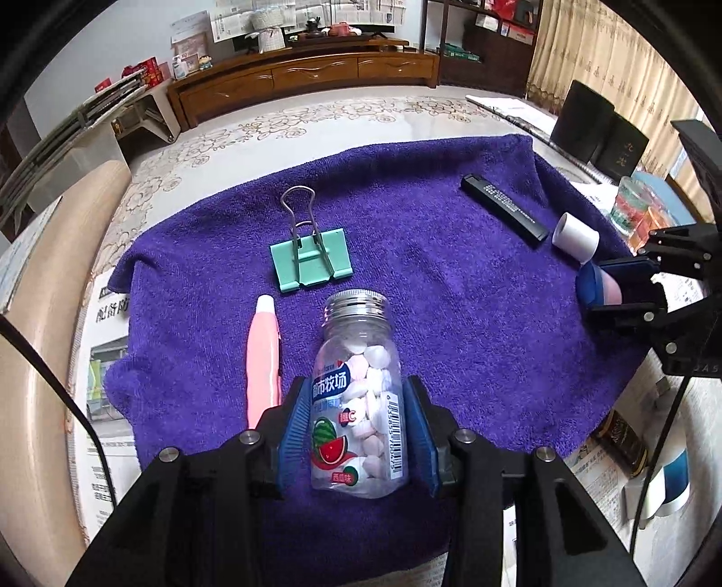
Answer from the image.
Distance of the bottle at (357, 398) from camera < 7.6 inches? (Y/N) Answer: Y
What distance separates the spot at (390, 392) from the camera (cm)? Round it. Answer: 9 centimeters
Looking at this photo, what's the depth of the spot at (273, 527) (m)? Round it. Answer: 0.09 meters
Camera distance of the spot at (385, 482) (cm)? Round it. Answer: 8 centimeters
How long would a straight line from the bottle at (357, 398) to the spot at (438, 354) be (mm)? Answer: 59 millimeters
